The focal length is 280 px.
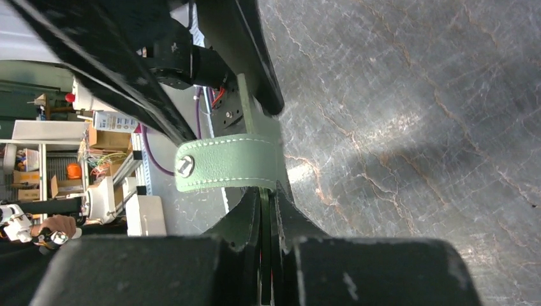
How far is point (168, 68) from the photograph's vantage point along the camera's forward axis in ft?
1.248

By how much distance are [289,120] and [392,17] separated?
16.9cm

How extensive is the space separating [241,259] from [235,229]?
3.8 centimetres

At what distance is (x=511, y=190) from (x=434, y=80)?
0.109m

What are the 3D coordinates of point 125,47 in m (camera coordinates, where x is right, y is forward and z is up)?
(-0.054, 0.104, 0.041)

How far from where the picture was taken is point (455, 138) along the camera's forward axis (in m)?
0.235

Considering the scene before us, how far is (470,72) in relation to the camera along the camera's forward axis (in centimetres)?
22.7

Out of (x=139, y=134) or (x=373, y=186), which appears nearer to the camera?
(x=373, y=186)

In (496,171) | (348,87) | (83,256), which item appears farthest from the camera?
(348,87)

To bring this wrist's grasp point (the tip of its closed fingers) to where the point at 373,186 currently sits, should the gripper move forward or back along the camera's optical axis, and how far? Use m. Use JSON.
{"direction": "forward", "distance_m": 0.139}

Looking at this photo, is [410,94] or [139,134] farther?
[139,134]

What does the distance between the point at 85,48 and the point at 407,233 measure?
28.1 cm

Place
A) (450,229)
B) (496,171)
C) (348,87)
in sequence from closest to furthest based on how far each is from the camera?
(496,171)
(450,229)
(348,87)

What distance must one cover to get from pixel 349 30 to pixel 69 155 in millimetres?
3772

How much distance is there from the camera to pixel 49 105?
14.343 ft

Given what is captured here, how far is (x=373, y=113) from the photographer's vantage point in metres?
0.290

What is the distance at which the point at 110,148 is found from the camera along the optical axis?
2804mm

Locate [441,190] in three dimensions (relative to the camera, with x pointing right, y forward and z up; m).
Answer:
(0.152, 0.242, -0.033)

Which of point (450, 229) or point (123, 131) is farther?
point (123, 131)

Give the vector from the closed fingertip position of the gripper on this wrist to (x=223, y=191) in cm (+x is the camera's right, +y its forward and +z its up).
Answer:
(-7.9, 33.9, -4.9)

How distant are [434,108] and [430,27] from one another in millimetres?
74

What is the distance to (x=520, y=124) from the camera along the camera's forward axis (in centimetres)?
20.4

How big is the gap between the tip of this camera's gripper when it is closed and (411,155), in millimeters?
177

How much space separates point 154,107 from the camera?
11.7 cm

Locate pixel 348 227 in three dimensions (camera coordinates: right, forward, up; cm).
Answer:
(8.9, 31.0, -8.3)

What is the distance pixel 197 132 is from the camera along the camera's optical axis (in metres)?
0.562

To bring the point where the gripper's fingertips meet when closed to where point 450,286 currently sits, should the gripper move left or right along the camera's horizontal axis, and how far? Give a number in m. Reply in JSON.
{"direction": "right", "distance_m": 0.021}
